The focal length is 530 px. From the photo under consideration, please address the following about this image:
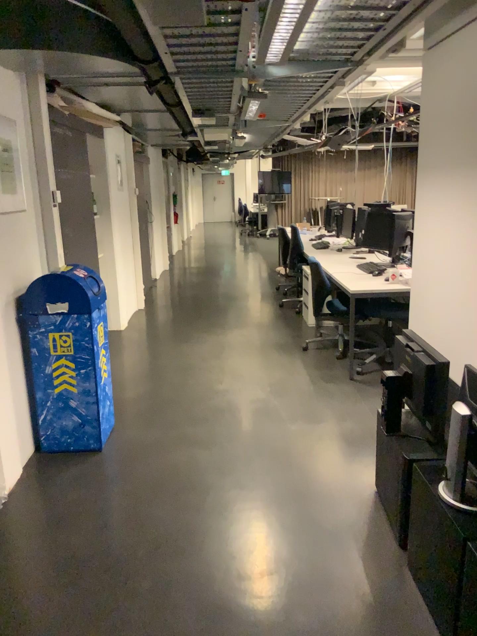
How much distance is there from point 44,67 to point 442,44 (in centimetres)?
199

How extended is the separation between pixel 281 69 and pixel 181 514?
234cm

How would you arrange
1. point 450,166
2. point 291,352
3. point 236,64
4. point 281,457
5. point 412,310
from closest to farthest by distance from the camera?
point 450,166
point 412,310
point 236,64
point 281,457
point 291,352

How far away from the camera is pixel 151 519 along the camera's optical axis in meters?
2.50

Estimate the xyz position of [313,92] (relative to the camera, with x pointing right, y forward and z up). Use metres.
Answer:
(0.52, 3.64, 1.50)

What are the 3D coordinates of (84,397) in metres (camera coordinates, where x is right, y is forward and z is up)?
(-0.90, 3.13, -0.51)

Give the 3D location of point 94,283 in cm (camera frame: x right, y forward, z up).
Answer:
(-89, 331, 17)

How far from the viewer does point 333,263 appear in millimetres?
4781

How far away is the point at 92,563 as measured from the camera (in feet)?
7.26

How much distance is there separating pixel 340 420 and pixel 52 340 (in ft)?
6.21

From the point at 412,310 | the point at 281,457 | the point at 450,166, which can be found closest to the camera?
the point at 450,166

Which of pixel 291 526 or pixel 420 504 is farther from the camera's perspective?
pixel 291 526

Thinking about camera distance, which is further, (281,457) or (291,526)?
(281,457)

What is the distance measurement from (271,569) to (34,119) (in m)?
2.64

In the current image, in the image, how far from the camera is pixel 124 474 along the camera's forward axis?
2904mm

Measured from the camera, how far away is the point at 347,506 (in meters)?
2.57

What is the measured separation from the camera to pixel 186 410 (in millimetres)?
3725

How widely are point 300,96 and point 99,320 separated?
2.18 metres

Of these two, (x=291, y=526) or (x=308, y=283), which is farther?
(x=308, y=283)

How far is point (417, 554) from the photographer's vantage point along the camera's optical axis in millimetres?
2000

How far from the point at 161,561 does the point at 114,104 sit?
138 inches

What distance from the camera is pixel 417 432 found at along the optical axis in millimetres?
2275

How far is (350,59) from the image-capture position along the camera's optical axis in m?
2.69
